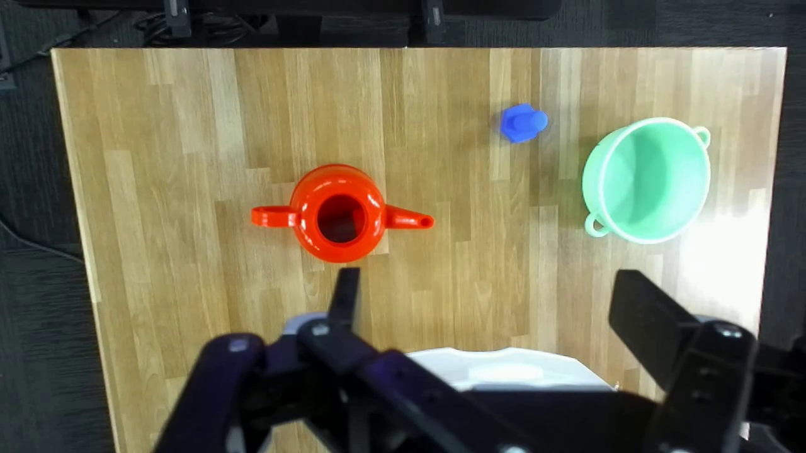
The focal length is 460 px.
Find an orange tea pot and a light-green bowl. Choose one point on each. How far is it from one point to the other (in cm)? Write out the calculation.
Orange tea pot: at (313, 236), depth ≈ 48.4 cm
Light-green bowl: at (658, 183), depth ≈ 62.2 cm
Difference across the image ≈ 44.4 cm
Depth difference = 62.2 − 48.4 = 13.8 cm
Total distance = √(difference across the image² + depth difference²) = √(44.4² + 13.8²) = 46.5 cm
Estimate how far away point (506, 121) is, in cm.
57.4
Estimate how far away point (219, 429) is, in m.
0.082
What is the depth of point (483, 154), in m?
0.587
